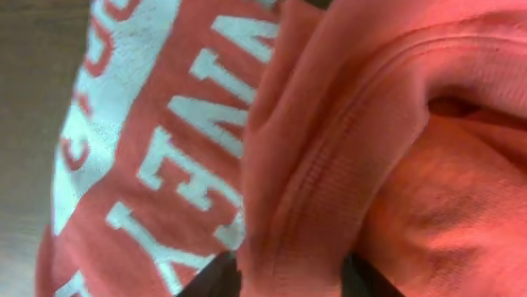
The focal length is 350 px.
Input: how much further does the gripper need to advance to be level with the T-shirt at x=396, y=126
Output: approx. 6 millimeters
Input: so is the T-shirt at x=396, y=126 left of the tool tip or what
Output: no
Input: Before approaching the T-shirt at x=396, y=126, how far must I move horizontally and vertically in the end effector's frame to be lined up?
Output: 26 millimeters to the right / 40 millimeters up
